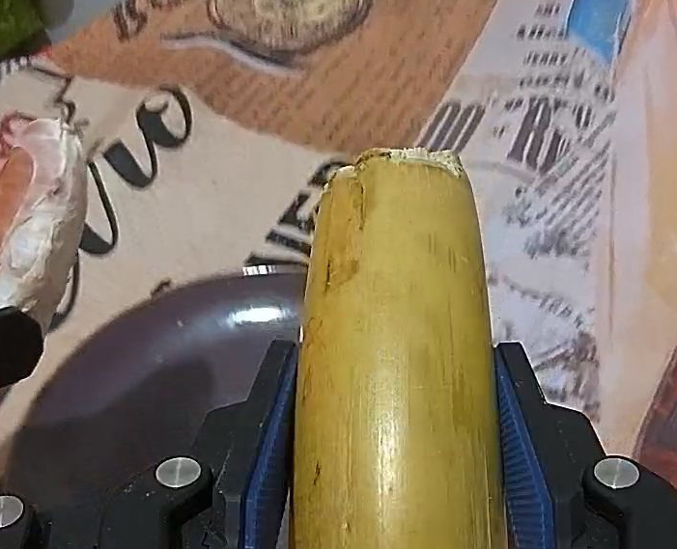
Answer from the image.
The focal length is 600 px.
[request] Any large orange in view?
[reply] no
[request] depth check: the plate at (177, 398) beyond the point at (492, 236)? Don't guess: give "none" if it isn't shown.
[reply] no
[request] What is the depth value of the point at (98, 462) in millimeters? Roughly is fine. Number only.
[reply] 210
